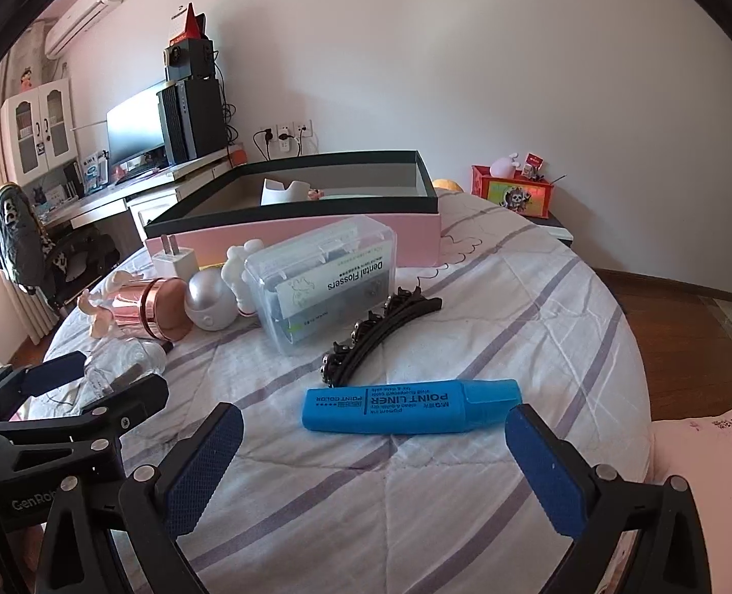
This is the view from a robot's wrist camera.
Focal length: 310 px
<question>What is the depth value of the surface at column 566, row 90?
1. 65.6 cm
2. 99.4 cm</question>
<answer>2</answer>
<question>Please compare the surface at column 376, row 120 and the surface at column 208, row 279 and say which is nearer to the camera.
1. the surface at column 376, row 120
2. the surface at column 208, row 279</question>
<answer>2</answer>
<question>Guess how far the surface at column 374, row 454 is from the lens.
1. 7.5 cm
2. 12.4 cm</question>
<answer>2</answer>
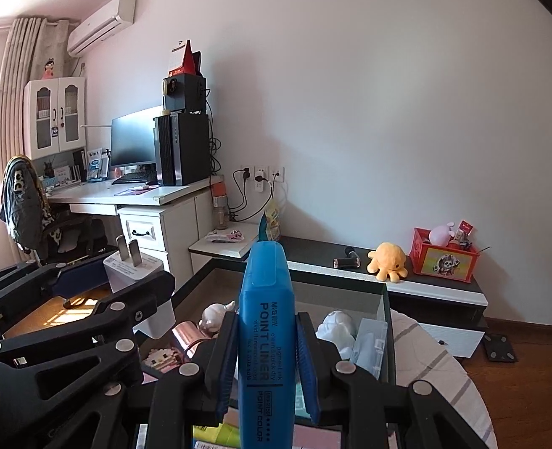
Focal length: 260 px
<question>What is the depth value of the surface at column 174, row 387?
1. 5.9 cm
2. 3.8 cm
3. 2.4 cm</question>
<answer>1</answer>
<question>Guess how far the surface at column 249, row 128 is from the lens.
1. 136.8 cm
2. 194.7 cm</question>
<answer>1</answer>
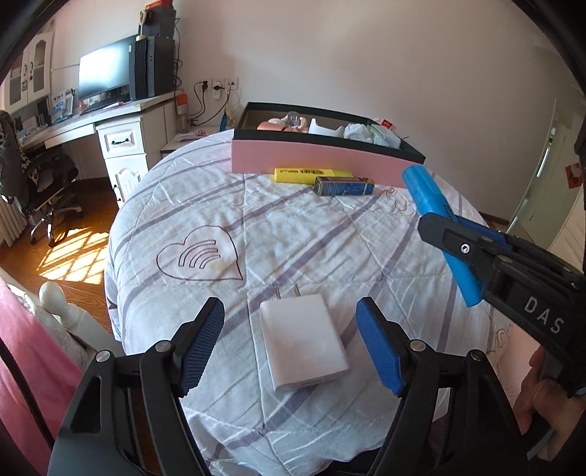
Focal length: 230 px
<question>What is the depth value of the surface at column 471, row 255?
1. 2.5 cm
2. 3.8 cm
3. 5.8 cm
4. 8.8 cm</question>
<answer>4</answer>
<question>Guess how far the surface at column 445, row 120 is from the lens.
1. 263.6 cm
2. 30.2 cm
3. 128.0 cm
4. 62.2 cm</question>
<answer>3</answer>
